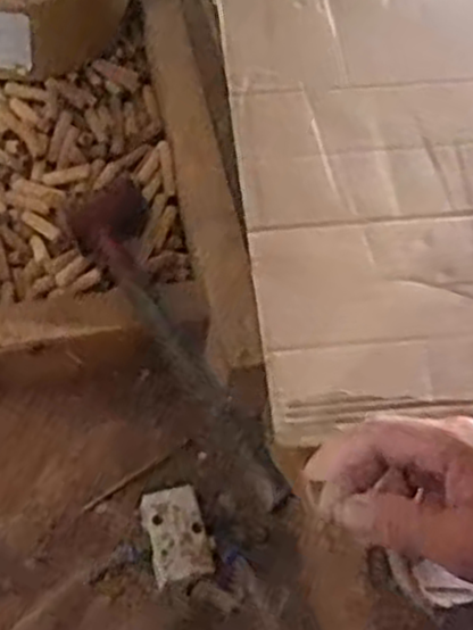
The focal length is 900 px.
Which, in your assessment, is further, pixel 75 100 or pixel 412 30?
pixel 75 100

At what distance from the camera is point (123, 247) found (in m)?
0.77

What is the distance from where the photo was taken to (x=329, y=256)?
64.5cm

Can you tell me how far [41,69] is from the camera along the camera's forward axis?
84.5cm

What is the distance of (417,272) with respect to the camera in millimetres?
636

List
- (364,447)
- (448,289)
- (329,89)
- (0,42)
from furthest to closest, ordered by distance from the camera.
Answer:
(0,42), (329,89), (448,289), (364,447)

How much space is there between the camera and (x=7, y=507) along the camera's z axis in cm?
72.8

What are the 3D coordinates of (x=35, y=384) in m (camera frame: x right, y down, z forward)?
(-0.168, 0.057, 0.755)

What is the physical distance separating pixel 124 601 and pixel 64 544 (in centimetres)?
6.5

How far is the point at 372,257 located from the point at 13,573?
1.175 feet

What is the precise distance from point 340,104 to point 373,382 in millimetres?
233

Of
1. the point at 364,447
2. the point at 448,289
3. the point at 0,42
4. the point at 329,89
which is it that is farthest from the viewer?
the point at 0,42

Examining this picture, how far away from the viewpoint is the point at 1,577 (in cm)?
69.7

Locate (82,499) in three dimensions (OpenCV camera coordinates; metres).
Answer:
(-0.123, 0.144, 0.733)

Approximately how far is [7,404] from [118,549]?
0.494 ft

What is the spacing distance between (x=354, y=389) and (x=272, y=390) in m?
0.05

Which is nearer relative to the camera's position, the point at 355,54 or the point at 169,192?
the point at 355,54

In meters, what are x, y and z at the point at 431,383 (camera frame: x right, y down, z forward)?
(0.125, 0.043, 0.598)

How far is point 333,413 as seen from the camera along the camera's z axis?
0.59 metres

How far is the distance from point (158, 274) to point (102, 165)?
122mm

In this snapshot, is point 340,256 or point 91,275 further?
point 91,275

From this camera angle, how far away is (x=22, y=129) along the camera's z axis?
0.83 meters

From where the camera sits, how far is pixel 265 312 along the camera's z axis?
61.5cm
